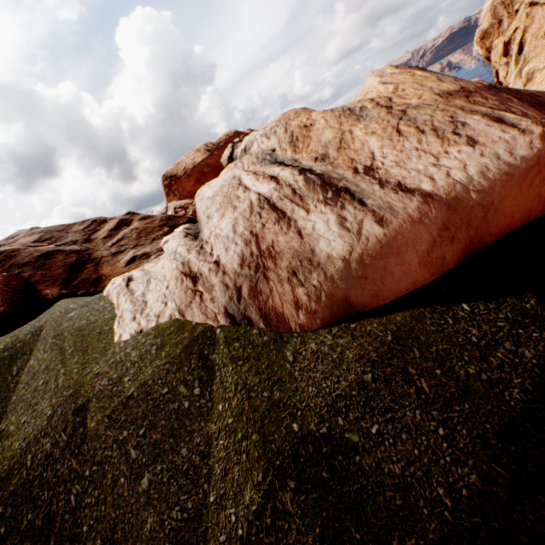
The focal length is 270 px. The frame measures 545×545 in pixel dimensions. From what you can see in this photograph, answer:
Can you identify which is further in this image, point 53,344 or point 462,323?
point 53,344

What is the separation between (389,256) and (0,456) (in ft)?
18.3

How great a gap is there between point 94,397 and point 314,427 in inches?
109

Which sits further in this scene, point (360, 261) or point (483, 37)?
point (483, 37)

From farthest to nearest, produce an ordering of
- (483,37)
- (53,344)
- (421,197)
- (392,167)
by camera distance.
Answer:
1. (483,37)
2. (53,344)
3. (392,167)
4. (421,197)

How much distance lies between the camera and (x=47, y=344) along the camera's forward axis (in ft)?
14.4

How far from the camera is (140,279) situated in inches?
199

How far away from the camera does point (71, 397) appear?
352 centimetres

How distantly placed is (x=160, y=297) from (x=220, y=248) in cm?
132

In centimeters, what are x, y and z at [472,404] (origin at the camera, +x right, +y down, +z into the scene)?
(190, 125, 259)

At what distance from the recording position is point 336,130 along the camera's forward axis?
4.95 metres

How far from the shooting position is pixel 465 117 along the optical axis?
154 inches

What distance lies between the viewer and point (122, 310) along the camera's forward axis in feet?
15.1

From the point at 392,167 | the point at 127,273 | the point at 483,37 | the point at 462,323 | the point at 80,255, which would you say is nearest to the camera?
the point at 462,323

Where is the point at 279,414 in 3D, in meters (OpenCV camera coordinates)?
(0.07, 1.45, 2.79)

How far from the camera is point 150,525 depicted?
8.65 ft

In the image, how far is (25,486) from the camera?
319cm

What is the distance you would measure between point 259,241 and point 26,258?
6168 mm

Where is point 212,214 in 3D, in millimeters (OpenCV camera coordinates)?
(-995, -967, 4516)

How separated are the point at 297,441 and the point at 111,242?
6.67 meters

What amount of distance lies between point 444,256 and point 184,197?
44.8 m

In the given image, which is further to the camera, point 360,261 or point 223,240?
point 223,240

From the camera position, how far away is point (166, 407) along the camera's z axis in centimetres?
321
